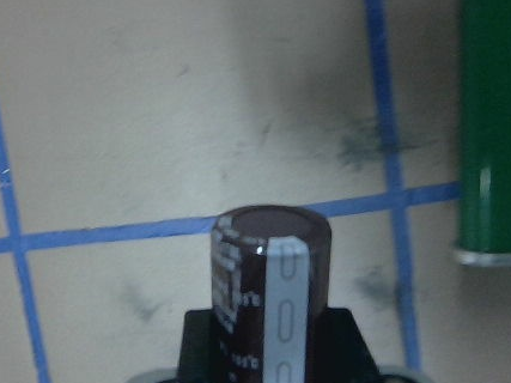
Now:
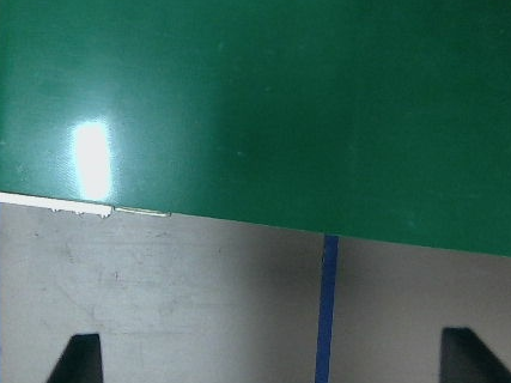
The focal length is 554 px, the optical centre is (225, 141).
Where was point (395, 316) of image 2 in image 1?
out of view
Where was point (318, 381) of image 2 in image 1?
out of view
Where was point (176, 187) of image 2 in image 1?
out of view
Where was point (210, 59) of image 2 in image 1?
out of view
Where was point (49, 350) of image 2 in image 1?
out of view
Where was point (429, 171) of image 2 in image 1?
out of view
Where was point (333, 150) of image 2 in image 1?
out of view
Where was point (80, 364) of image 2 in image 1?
on the gripper
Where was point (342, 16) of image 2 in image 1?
out of view
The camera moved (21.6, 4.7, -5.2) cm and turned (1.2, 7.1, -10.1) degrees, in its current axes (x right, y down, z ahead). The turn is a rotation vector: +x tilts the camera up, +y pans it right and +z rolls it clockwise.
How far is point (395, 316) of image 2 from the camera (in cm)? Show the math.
Match in image 1: out of view, so can't triangulate
Estimated depth ≈ 40.4 cm
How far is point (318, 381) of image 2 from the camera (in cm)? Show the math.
Match in image 1: out of view, so can't triangulate
Estimated depth ≈ 40.8 cm
